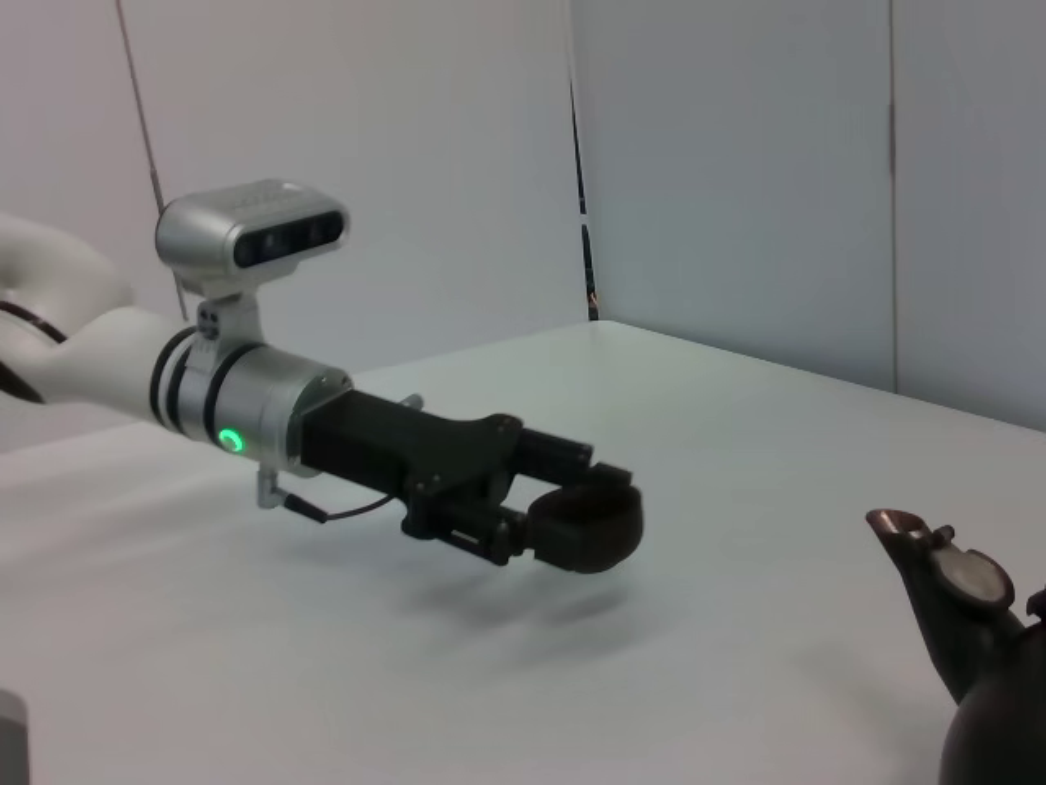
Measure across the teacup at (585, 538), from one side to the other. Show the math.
Real size ≈ 4.0 cm
Edge pixels: (581, 485), (588, 572)
Size in the image = √((588 - 581)² + (572 - 485)²) = 87 px
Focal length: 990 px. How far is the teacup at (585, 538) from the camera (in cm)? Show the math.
Distance = focal length · real size / size in the image = 990 · 4.0 / 87 = 45.5 cm
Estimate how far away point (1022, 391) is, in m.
0.64
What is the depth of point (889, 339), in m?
0.72
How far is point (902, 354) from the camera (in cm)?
71.7
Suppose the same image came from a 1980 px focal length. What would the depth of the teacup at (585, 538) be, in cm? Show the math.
Distance = focal length · real size / size in the image = 1980 · 4.0 / 87 = 91.0 cm
